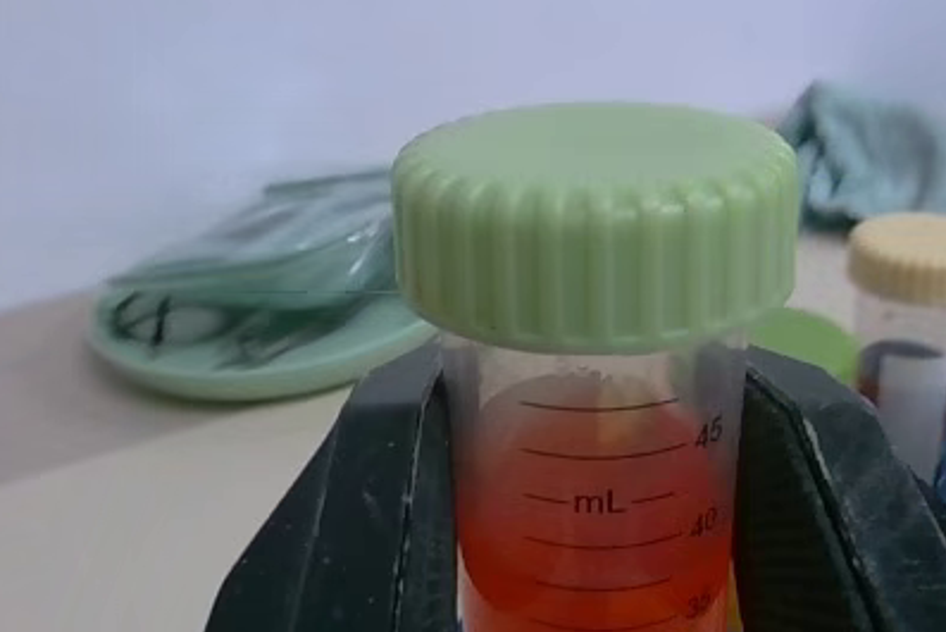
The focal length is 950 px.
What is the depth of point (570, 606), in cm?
8.4
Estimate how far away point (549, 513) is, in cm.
8.0
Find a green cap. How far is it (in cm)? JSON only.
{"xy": [611, 227], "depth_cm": 6.6}
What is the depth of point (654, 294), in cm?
6.7
